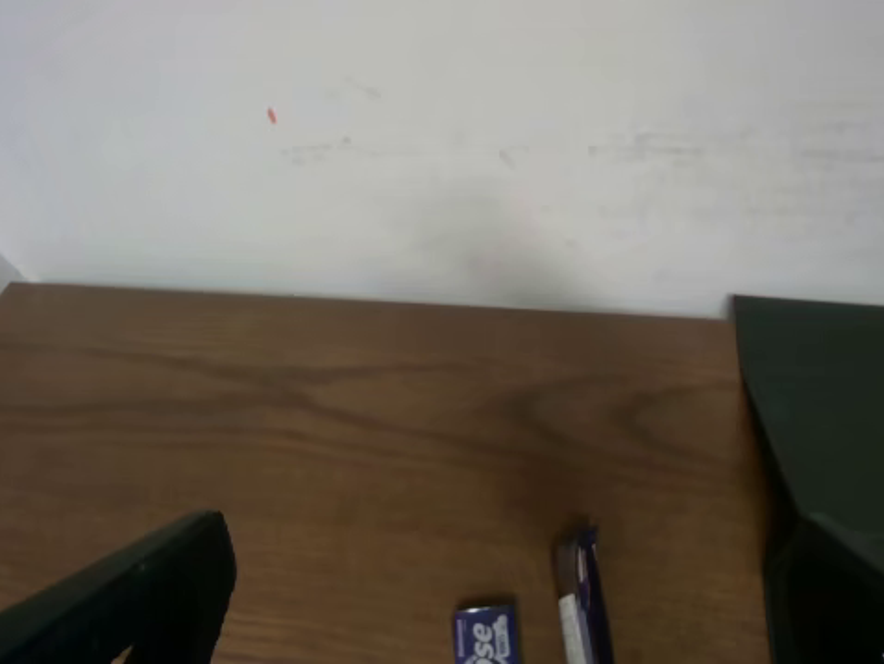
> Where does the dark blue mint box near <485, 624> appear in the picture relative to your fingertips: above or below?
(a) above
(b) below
b
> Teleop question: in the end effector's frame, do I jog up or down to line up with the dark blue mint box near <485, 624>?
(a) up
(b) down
b
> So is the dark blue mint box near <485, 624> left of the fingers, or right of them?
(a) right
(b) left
b
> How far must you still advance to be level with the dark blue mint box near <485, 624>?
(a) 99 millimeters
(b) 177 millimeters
b
